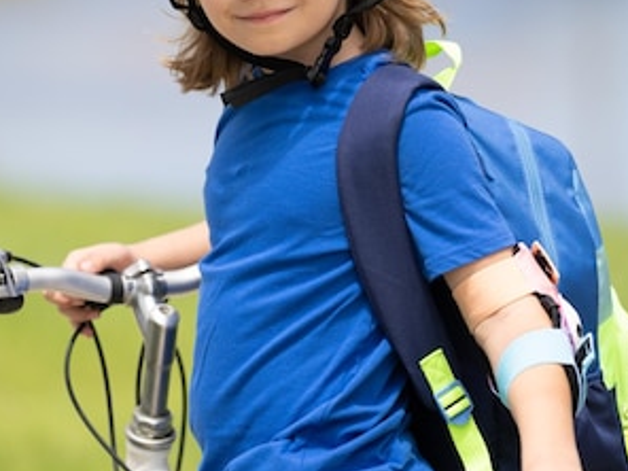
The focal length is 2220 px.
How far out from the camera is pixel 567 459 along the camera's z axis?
9.08 feet

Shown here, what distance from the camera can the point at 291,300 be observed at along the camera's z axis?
10.0 feet

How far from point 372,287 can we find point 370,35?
1.36 ft

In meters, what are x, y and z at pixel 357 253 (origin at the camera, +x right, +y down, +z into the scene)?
(0.06, 0.02, 2.97)

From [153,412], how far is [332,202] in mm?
568

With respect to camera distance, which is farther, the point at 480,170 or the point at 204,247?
the point at 204,247

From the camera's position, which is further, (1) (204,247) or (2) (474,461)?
(1) (204,247)

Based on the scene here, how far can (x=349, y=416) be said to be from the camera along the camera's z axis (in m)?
3.03

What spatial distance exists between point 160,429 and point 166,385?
0.23 ft

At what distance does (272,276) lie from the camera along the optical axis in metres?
3.08

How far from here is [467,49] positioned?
22.4 meters

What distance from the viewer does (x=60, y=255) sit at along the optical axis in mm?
11023

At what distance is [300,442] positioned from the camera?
305 cm

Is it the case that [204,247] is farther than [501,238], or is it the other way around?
[204,247]

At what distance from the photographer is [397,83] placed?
2.98 m

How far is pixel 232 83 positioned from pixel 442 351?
0.60 m

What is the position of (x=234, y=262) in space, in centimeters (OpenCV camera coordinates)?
(-11, 4, 314)

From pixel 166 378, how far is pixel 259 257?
1.30 ft

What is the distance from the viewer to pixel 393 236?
2.94 metres

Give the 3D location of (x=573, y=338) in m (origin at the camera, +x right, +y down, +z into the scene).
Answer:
(0.34, 0.13, 2.91)

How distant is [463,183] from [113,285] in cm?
72
